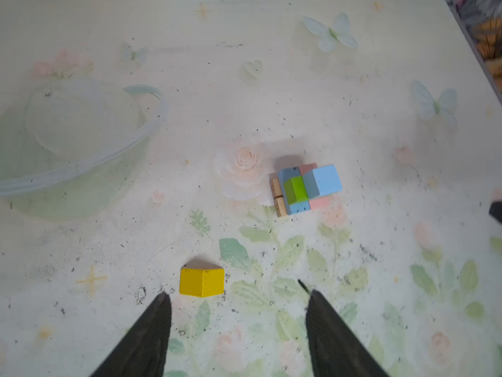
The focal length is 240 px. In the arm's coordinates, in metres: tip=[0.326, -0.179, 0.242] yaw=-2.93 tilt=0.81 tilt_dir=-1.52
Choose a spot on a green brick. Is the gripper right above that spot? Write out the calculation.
Green brick: pixel (294, 186)
Spot straight below the gripper: (208, 277)
Gap right in the picture ~ 0.101 m
Gap up in the picture ~ 0.100 m
Picture right, in the arm's axes = (cos(yaw), sin(yaw)) = (cos(-2.93), sin(-2.93)) = (-0.978, -0.210)
Picture up, in the arm's axes = (-sin(yaw), cos(yaw)) = (0.210, -0.978)
Move = gap right * picture right + gap up * picture up = 0.101 * (-0.978, -0.210) + 0.100 * (0.210, -0.978) = (-0.078, -0.119) m
Target = tip + move = (0.326, -0.179) + (-0.078, -0.119) = (0.248, -0.298) m
Distance to move = sqrt((-0.078)**2 + (-0.119)**2) = 0.142 m
Lined up (within 0.02 m)? 0.142 >= 0.02, so no
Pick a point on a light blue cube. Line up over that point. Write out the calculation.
Light blue cube: pixel (322, 181)
Spot straight below the gripper: (208, 277)
Gap right in the picture ~ 0.123 m
Gap up in the picture ~ 0.096 m
Picture right, in the arm's axes = (cos(yaw), sin(yaw)) = (cos(-2.93), sin(-2.93)) = (-0.978, -0.210)
Picture up, in the arm's axes = (-sin(yaw), cos(yaw)) = (0.210, -0.978)
Move = gap right * picture right + gap up * picture up = 0.123 * (-0.978, -0.210) + 0.096 * (0.210, -0.978) = (-0.100, -0.120) m
Target = tip + move = (0.326, -0.179) + (-0.100, -0.120) = (0.226, -0.299) m
Distance to move = sqrt((-0.100)**2 + (-0.120)**2) = 0.156 m
Lined up before the move (within 0.02 m)? 0.156 >= 0.02, so no
